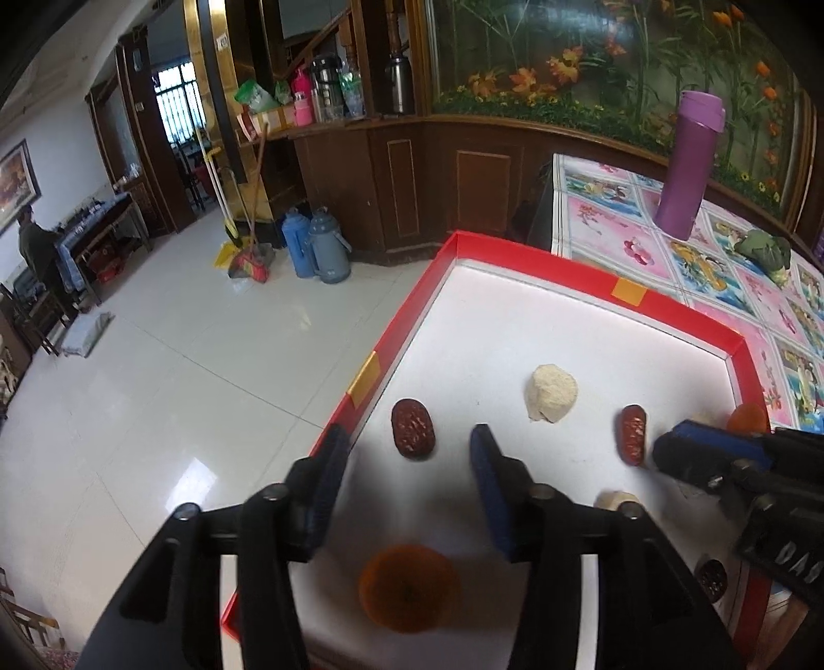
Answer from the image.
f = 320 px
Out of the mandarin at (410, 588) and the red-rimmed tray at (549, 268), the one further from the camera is the red-rimmed tray.
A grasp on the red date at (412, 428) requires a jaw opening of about 0.017 meters.
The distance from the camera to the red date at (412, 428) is 0.128 meters.
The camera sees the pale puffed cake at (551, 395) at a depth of 0.132 meters.
